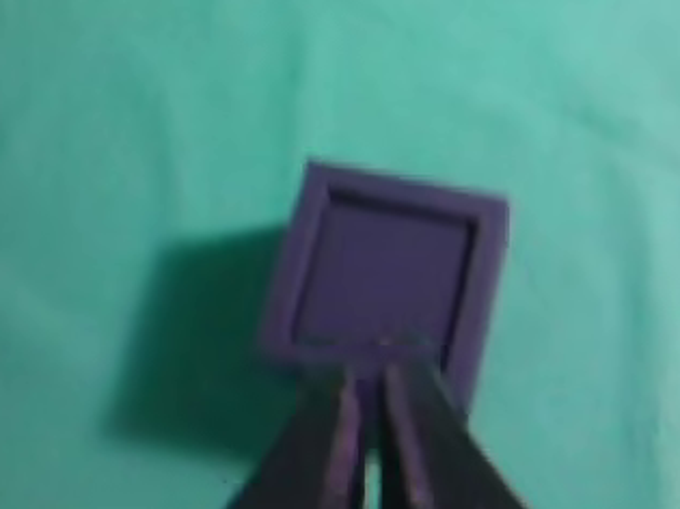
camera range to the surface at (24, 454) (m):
0.488
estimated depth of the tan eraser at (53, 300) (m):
Not in this picture.
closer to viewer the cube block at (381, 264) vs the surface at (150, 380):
cube block at (381, 264)
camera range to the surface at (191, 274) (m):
0.497
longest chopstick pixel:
Not in the image.
